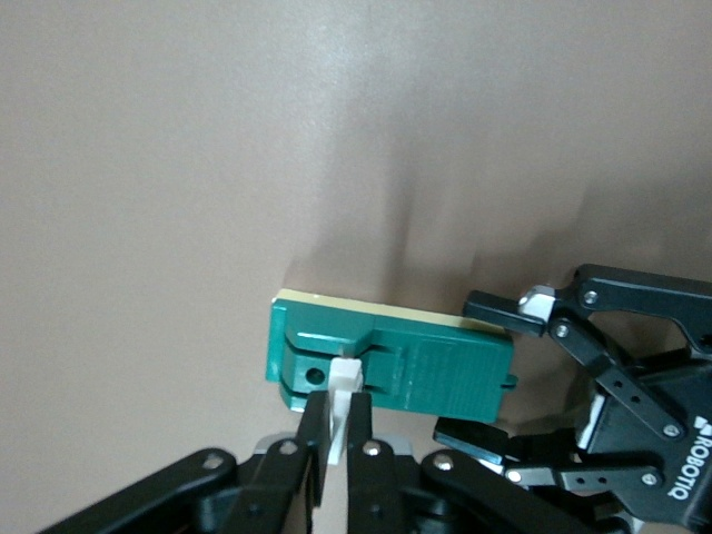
Measured from the camera, the surface at (250,193) is 21.7 cm away.
For the surface at (504,274) versus the surface at (259,480), closer to the camera is the surface at (259,480).
In camera coordinates, the surface at (600,439) has a depth of 18.8 cm.
From where the picture was taken, the surface at (344,197) is about 21.4 cm away.
The picture puts the surface at (186,279) at a depth of 23.3 cm.
The surface at (256,236) has a depth from the camera of 22.3 cm.
